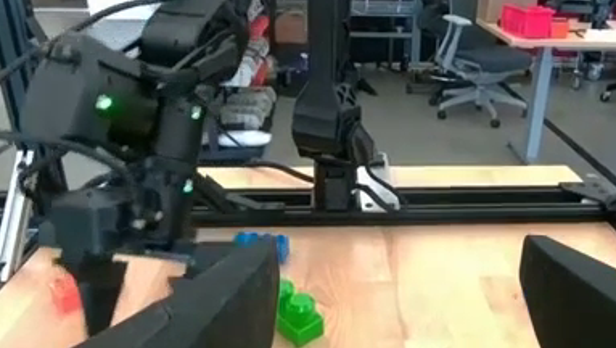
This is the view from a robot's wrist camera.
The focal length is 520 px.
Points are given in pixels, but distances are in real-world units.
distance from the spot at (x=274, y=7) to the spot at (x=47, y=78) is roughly 3.58 metres
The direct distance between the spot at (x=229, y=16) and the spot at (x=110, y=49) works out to 0.10 metres.
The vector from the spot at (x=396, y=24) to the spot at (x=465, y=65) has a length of 0.96 metres.
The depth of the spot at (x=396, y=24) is 4.24 metres.
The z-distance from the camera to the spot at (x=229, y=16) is 0.42 metres.
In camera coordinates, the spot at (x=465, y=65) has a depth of 3.49 metres.
